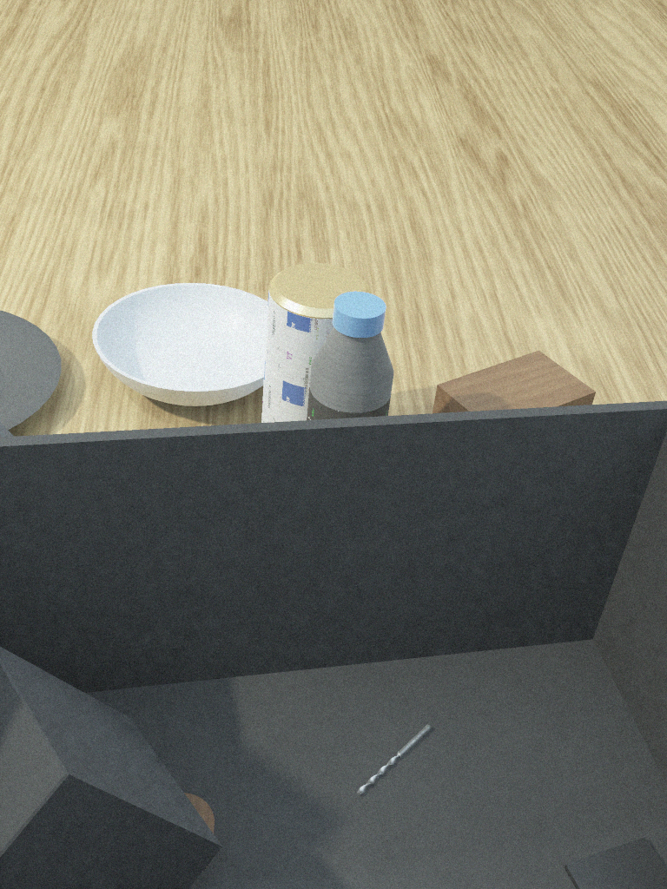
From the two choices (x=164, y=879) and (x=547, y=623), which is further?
(x=547, y=623)

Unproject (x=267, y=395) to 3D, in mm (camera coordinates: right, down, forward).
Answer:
(-45, -33, 703)

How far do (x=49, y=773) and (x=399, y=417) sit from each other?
0.216m

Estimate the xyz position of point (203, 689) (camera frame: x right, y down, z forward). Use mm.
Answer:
(-69, 130, 557)

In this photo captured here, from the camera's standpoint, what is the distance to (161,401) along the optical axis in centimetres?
75.9

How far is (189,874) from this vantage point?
0.407 m

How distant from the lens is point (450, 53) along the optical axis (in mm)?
1442

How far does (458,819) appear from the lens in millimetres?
508

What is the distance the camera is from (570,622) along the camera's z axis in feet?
1.950

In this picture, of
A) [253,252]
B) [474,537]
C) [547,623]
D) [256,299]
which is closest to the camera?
[474,537]

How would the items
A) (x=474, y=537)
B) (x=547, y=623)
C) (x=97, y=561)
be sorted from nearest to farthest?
(x=97, y=561), (x=474, y=537), (x=547, y=623)

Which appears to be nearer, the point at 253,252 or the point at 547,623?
the point at 547,623

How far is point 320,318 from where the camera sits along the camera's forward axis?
64.3 cm

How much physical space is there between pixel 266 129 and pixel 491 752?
82.9 cm

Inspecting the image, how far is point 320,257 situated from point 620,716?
0.525 meters

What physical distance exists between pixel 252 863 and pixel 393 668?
0.455 feet

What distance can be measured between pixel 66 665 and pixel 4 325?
1.143ft

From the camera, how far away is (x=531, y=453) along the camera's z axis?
505 millimetres

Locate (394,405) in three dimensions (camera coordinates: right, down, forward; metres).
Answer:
(0.046, -0.029, 0.779)

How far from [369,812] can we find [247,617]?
0.370 feet

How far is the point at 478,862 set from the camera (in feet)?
1.613

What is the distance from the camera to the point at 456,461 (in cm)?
49.8

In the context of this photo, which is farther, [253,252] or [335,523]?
[253,252]
